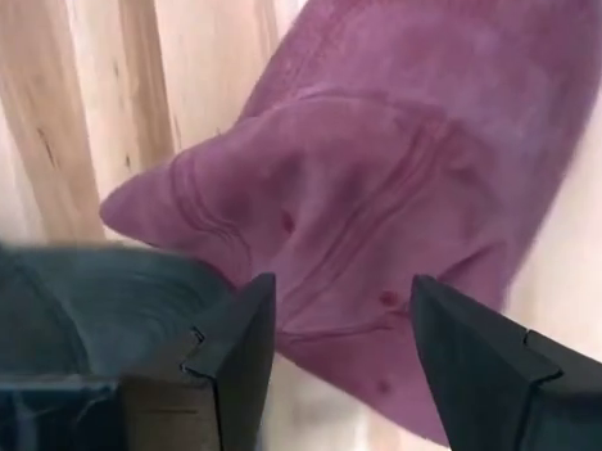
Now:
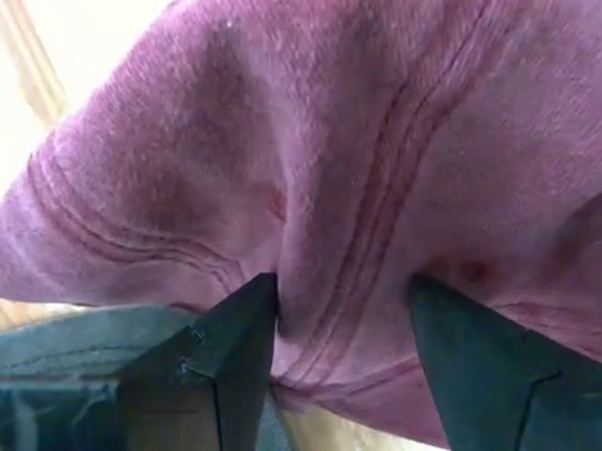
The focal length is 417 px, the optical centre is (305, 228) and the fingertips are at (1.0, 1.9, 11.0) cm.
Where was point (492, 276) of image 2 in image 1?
[396, 302]
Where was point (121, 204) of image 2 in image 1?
[215, 203]
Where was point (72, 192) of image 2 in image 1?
[195, 191]
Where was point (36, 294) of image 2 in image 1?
[134, 232]
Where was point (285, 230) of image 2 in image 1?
[288, 242]
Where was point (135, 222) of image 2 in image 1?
[217, 213]
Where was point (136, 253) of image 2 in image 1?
[206, 227]
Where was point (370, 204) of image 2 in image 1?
[340, 249]
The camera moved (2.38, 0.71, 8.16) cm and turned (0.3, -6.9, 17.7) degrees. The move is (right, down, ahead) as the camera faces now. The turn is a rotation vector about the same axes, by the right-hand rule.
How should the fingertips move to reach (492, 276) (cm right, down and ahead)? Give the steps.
Same point in image 1: (396, 302)
Lens distortion: small, but the shift is too small to rely on once the turn is undone
Estimated depth ≈ 10.1 cm
Right of the camera = (x − centre x) × depth ÷ focal length = (492 − 305) × 10.1 ÷ 417 = 4.5 cm
Down from the camera = (y − centre y) × depth ÷ focal length = (276 − 228) × 10.1 ÷ 417 = 1.2 cm
Offset = (right, down, depth) − fingertips = (4.5, 1.2, 10.1) − (1.0, 1.9, 11.0) = (3.5, -0.7, -0.9) cm
Would closing now pinch that exact spot? maybe
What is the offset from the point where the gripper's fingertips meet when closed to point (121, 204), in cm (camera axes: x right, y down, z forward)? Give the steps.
Same point in image 1: (215, 203)
Lens distortion: small
Without the rotation = (215, 203) rotated by (-0.3, 6.9, -17.7) degrees = (263, 226)
Parallax in x = 263 − 121 = 142 px
Pixels from centre = 263 − 305 = -42 px
Depth = (focal length × move right − pixels from centre × move ahead) ÷ parallax = (417 × 2.38 − (-42) × 8.16) ÷ 142 = (992.46 − (-342.72)) ÷ 142 = 1335.18 ÷ 142 = 9.4 cm
Right of the camera = (x − centre x) × depth ÷ focal length = (121 − 305) × 9.4 ÷ 417 = -4.1 cm
Down from the camera = (y − centre y) × depth ÷ focal length = (204 − 228) × 9.4 ÷ 417 = -0.5 cm
Offset = (right, down, depth) − fingertips = (-4.1, -0.5, 9.4) − (1.0, 1.9, 11.0) = (-5.1, -2.4, -1.6) cm
Would closing now pinch that exact spot? no
